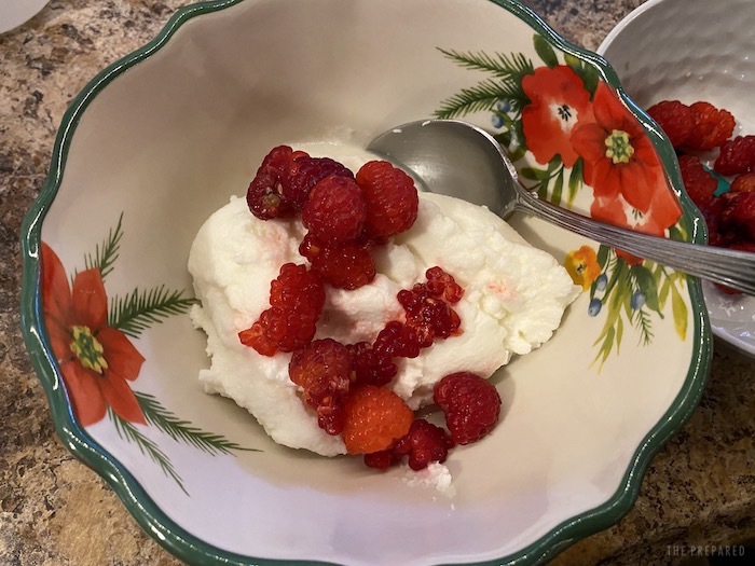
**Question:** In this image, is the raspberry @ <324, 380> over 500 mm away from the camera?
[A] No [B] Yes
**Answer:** [A]

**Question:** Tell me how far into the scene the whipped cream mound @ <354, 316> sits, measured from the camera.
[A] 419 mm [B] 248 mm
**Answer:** [B]

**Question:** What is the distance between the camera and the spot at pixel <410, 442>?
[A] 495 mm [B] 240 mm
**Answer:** [B]

